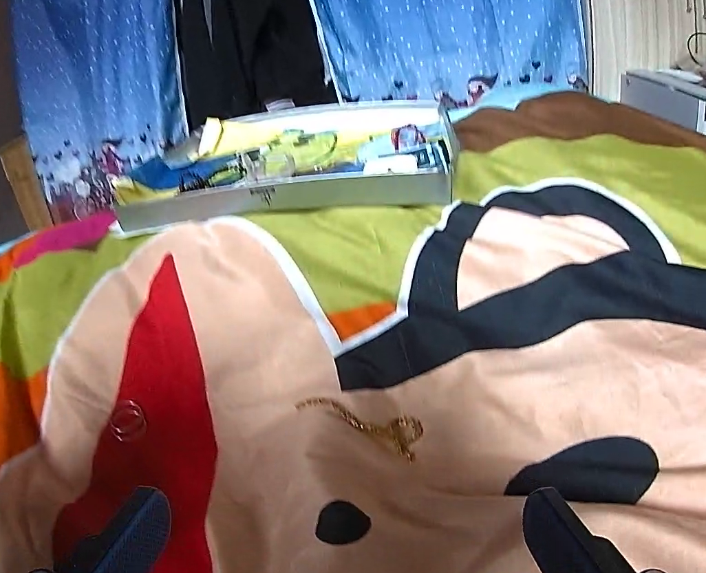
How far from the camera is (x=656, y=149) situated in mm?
404

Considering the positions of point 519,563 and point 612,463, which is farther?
point 612,463

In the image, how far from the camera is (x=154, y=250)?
1.287 feet

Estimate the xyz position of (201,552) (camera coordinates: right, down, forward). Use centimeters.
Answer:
(-8.1, 13.5, 17.8)

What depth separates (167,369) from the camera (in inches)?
12.66

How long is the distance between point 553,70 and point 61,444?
1161mm

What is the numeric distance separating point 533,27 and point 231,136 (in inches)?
30.40

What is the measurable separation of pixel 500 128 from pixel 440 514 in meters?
0.449

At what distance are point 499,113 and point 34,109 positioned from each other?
1.356 m

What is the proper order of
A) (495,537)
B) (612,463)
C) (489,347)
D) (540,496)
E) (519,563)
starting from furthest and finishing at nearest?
(489,347) > (612,463) > (495,537) > (519,563) > (540,496)

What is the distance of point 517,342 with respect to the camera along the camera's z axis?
0.905 ft

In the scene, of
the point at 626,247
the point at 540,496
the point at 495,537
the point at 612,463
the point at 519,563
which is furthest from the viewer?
the point at 626,247

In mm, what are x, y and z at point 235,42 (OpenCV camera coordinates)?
(-296, -659, 957)

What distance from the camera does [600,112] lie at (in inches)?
19.08

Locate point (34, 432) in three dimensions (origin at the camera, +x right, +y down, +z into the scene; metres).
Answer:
(-0.290, 0.116, 0.287)

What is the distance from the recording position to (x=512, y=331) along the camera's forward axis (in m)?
0.282

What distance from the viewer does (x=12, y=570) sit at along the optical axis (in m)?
0.157

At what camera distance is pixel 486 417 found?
249 millimetres

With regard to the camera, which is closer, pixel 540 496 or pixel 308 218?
pixel 540 496

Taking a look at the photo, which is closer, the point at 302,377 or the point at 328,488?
the point at 328,488

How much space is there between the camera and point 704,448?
0.177 meters

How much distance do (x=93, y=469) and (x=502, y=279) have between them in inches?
13.57

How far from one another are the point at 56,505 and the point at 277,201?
30.7cm
